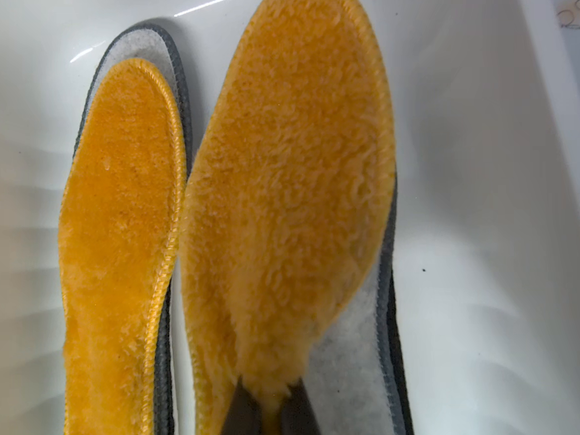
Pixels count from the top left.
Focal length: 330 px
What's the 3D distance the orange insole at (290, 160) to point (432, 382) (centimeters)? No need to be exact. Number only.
12
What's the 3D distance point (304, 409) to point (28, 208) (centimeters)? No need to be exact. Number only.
18
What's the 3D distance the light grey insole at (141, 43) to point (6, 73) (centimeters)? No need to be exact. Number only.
8
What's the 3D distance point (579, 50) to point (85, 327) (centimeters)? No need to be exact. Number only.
26
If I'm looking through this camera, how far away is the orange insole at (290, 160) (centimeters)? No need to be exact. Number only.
9
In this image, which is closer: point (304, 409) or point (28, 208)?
point (304, 409)
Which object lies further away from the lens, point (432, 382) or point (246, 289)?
point (432, 382)
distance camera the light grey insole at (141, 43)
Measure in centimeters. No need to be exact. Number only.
17
